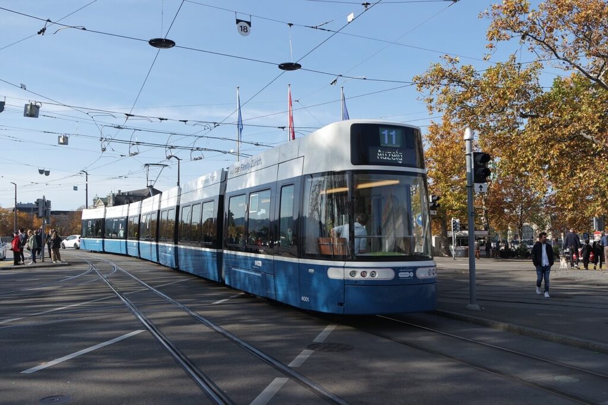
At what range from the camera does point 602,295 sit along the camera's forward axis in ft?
46.3

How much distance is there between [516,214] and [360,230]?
47.1m

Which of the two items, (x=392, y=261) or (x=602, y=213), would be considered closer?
(x=392, y=261)

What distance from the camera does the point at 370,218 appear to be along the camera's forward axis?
9062 mm

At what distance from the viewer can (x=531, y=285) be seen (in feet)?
55.5

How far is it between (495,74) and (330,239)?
1518 centimetres

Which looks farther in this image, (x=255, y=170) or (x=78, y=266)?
(x=78, y=266)

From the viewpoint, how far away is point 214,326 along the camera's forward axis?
9.77m

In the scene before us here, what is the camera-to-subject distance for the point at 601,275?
67.8 ft

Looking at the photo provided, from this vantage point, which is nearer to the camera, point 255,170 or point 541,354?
point 541,354

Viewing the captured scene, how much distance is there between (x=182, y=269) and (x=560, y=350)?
14.5 metres

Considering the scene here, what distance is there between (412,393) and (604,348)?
3588mm

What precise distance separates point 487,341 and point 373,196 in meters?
2.89

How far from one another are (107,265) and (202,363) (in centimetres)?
2183

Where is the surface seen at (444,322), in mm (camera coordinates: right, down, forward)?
(2643, 2263, 10336)

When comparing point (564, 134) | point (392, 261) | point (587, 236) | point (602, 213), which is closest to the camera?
point (392, 261)

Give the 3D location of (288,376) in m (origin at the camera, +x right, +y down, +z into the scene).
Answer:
(-0.18, 2.02, 6.39)

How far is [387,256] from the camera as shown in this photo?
29.6 feet

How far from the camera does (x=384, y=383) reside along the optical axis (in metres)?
6.12

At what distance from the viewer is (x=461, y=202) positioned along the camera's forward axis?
42.8 m

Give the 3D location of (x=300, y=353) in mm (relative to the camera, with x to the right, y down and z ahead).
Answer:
(-54, 2096, 7617)

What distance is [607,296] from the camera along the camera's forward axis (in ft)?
45.4

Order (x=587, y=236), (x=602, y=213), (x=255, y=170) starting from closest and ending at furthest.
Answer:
(x=255, y=170) → (x=602, y=213) → (x=587, y=236)
